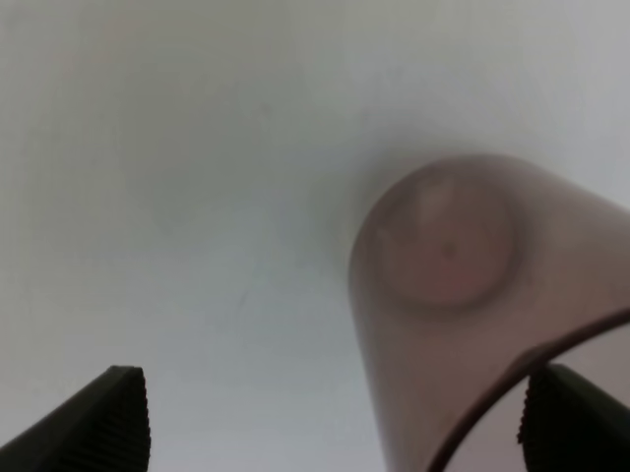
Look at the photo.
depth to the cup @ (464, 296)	18 cm.
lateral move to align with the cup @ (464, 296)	4 cm right.
